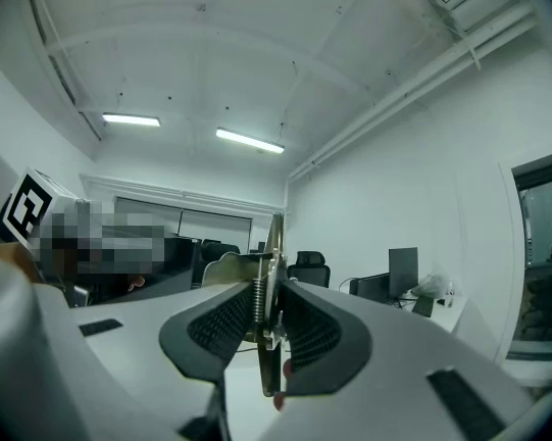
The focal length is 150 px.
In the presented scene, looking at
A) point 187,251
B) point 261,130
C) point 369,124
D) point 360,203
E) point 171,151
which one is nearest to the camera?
point 187,251

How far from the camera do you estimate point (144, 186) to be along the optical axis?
103.89 inches

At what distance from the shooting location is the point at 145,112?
2.114 metres

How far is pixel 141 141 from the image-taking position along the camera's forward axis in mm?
2803

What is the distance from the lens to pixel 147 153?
2.902 m

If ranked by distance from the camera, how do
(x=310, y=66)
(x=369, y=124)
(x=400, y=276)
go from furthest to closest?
1. (x=369, y=124)
2. (x=310, y=66)
3. (x=400, y=276)

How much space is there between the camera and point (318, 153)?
103.83 inches

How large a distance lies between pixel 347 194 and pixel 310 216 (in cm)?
110.6

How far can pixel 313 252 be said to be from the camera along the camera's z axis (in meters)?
1.770

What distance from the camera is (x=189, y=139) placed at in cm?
297.6

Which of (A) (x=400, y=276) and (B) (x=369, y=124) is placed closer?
(A) (x=400, y=276)

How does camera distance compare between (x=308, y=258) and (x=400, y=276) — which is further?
(x=308, y=258)

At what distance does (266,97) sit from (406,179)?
240.0 cm

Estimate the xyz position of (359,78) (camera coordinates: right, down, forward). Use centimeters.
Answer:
(121.5, -198.9, 150.7)

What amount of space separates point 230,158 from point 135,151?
2493mm

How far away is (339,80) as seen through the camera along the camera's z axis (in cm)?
154.3

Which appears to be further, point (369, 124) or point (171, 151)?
point (171, 151)

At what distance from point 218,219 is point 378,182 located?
3.511 m

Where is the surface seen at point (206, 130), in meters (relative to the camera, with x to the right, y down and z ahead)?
(-1.470, -1.888, 2.754)

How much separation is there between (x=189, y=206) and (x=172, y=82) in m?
2.679

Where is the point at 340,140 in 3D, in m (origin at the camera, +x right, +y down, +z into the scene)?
(1.024, -1.247, 2.138)

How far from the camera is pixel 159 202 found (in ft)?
10.466

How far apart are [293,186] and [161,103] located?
371.4 centimetres
